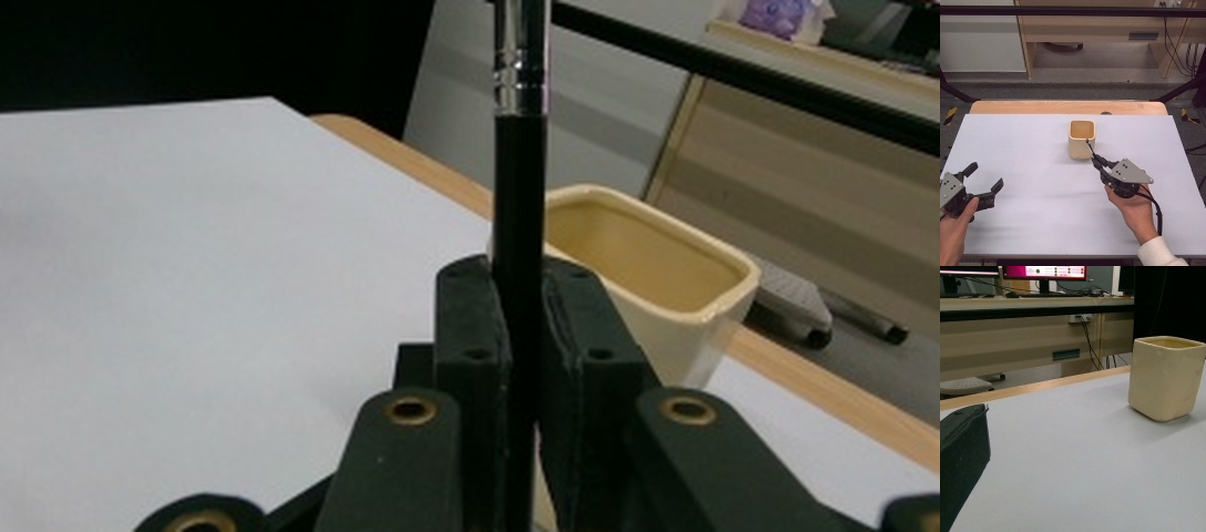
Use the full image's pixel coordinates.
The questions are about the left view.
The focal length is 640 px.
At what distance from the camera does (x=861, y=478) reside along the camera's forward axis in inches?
12.57

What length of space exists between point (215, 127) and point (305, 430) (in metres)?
0.355

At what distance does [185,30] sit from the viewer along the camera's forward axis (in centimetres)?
124.8

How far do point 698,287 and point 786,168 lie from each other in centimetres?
120.1

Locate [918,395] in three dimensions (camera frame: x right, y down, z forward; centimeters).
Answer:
(117.2, 34.1, 167.2)

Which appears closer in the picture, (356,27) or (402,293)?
(402,293)

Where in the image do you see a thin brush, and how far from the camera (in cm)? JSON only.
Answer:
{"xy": [513, 214], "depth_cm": 8.1}

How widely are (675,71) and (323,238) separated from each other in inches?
46.10

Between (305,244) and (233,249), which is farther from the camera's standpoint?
(305,244)

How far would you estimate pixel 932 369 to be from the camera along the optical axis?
5.958ft

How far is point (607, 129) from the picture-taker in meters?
1.506

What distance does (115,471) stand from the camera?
0.222 meters

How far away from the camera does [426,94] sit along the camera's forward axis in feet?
6.040

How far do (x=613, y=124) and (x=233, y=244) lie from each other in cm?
125.5

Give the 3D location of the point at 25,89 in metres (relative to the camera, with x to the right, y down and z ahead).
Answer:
(-0.765, -0.305, 1.075)

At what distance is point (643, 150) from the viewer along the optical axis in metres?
1.463

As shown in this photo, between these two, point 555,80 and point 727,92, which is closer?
point 727,92

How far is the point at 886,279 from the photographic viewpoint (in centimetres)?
124.8
